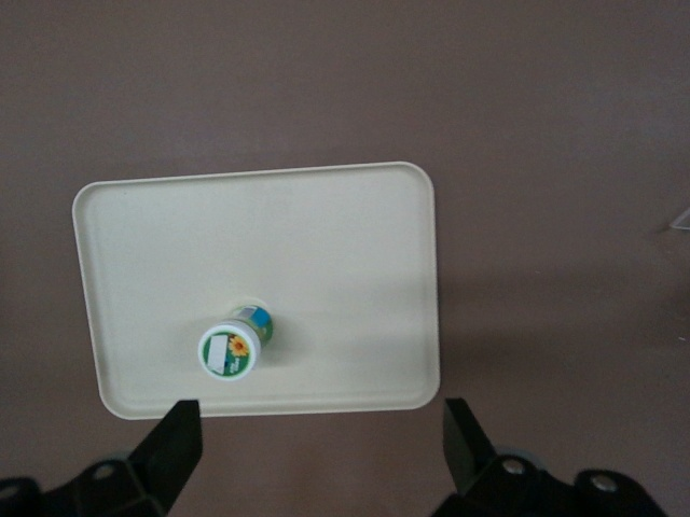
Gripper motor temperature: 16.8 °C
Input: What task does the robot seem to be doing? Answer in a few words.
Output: Possibly picking or placing a small container
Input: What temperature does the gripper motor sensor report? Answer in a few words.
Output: 16.8 °C
Input: How far does the surface at (141, 403) lie from the point of view of this shot? Measure in m. Return JSON.
Output: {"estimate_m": 0.473}
Input: depth check: the round flat lid at pixel (228, 351) vs the surface at (483, 340), which is farther
Return JSON.
Output: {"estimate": "surface at (483, 340)"}
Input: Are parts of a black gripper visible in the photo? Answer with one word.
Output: Yes
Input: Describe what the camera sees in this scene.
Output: A cream rectangular tray with rounded corners lies on a plain brownish surface. A small container with a white lid and a green label showing a yellow-orange flower stands on the tray. Two black gripper fingers reach in from the bottom edge of the photo.
Input: I'd like the distance from the camera to the surface at (670, 352). Measure in m. Return JSON.
Output: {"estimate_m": 0.452}
